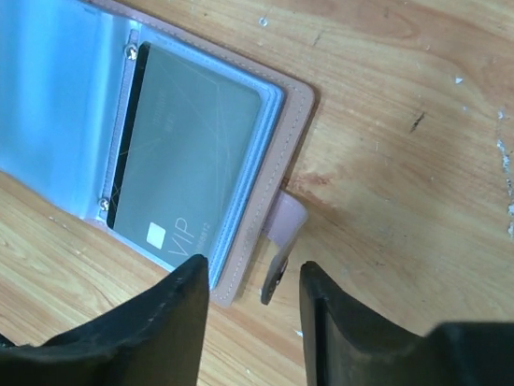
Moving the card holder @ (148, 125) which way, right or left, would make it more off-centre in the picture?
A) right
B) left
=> B) left
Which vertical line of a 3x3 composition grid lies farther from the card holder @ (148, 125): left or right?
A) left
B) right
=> B) right
